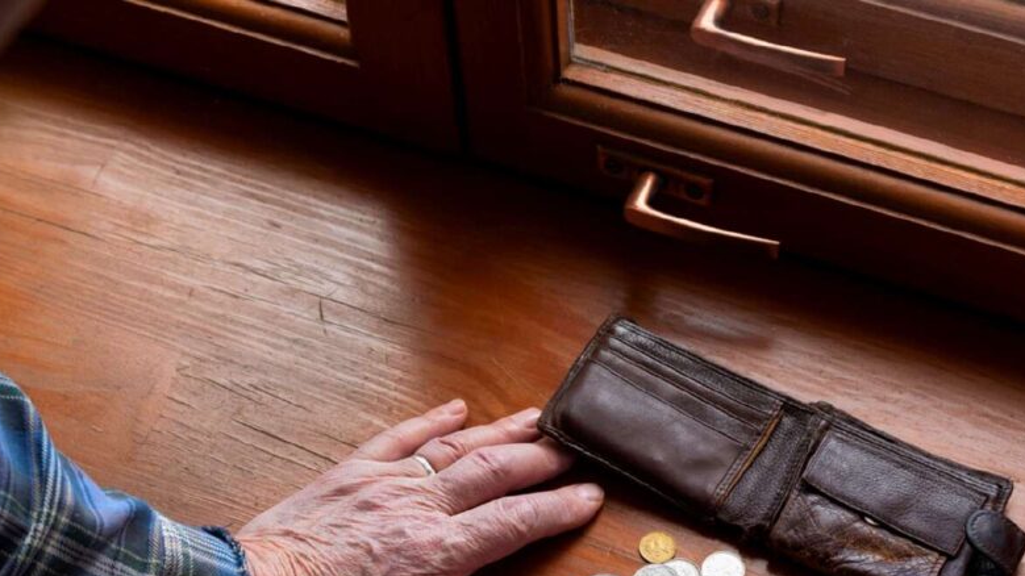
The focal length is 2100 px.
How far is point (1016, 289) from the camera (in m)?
1.01
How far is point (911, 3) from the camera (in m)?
0.96
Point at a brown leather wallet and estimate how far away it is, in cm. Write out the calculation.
Location: (783, 471)
Edges: (566, 376), (1017, 564)
Size in the image = √((1017 - 566)² + (564 - 376)²) = 489 px
Physical size ≈ 22.9 cm
Depth = focal length · physical size / size in the image = 2100 · 22.9 / 489 = 98.3 cm
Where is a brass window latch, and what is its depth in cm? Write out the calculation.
Location: (683, 192)
Edges: (599, 161), (775, 258)
Size in the image = √((775 - 599)² + (258 - 161)²) = 201 px
Physical size ≈ 10.1 cm
Depth = focal length · physical size / size in the image = 2100 · 10.1 / 201 = 105.5 cm
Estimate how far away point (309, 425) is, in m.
1.05
